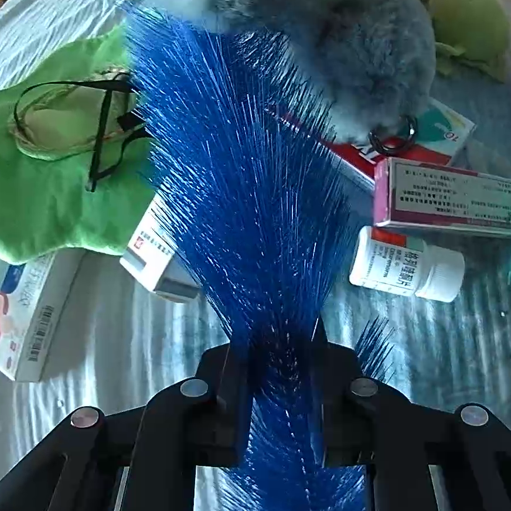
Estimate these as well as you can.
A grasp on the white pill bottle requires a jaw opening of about 2.5 centimeters.
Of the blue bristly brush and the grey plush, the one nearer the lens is the blue bristly brush.
